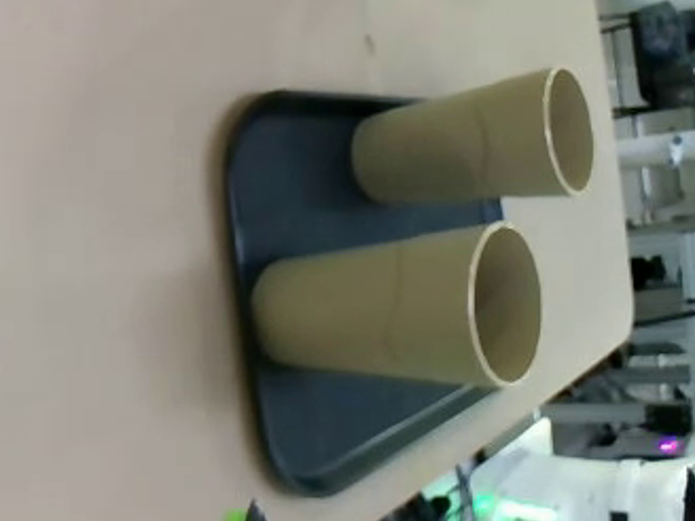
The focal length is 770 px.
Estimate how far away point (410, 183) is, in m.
0.531
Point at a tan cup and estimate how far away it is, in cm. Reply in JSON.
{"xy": [441, 308], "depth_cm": 36.5}
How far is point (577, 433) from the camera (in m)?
2.477
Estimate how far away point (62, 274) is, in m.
0.345
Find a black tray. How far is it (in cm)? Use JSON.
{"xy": [333, 426], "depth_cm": 50.6}
